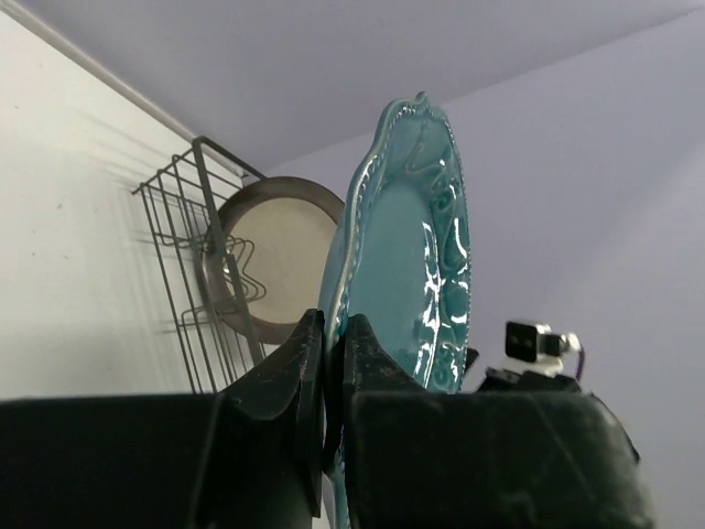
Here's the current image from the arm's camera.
The depth of point [20, 216] is 34.6cm.
The depth of point [191, 114] is 68.1cm.
The depth of point [21, 214] is 34.7cm.
The depth of point [571, 100] is 80.9cm.
The depth of point [6, 194] is 34.0cm.
The depth of point [274, 120] is 76.4cm.
